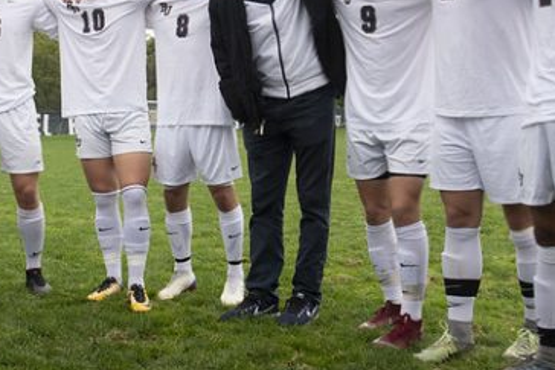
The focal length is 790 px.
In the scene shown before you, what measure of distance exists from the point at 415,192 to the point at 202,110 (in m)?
1.91

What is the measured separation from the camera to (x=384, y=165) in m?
5.53

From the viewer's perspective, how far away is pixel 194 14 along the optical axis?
6241 mm

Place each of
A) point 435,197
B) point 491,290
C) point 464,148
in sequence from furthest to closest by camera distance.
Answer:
1. point 435,197
2. point 491,290
3. point 464,148

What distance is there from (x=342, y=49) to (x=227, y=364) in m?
2.40

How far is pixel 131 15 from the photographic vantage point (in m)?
6.46

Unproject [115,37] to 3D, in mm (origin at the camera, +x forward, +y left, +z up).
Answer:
(6386, 1352, 1232)

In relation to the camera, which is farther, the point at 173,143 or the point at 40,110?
the point at 40,110

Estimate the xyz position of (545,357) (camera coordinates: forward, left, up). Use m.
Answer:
(4.63, -1.47, -0.95)

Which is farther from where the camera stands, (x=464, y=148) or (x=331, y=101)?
(x=331, y=101)

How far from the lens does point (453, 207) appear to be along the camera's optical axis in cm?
495

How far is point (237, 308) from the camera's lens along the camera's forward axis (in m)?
6.03

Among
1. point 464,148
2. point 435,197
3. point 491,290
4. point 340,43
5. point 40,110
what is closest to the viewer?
point 464,148

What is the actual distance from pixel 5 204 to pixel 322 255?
8.47 meters

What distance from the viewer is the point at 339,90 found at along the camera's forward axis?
5.78 m

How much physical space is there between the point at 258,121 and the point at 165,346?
1.78 metres

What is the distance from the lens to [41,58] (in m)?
63.3

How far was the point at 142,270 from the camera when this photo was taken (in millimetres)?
6318

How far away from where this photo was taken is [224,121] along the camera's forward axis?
6.24 m

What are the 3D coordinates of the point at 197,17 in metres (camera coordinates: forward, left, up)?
(6.23, 0.65, 1.35)

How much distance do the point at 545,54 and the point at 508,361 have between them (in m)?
1.95

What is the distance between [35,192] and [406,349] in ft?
11.6

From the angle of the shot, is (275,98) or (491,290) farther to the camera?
(491,290)
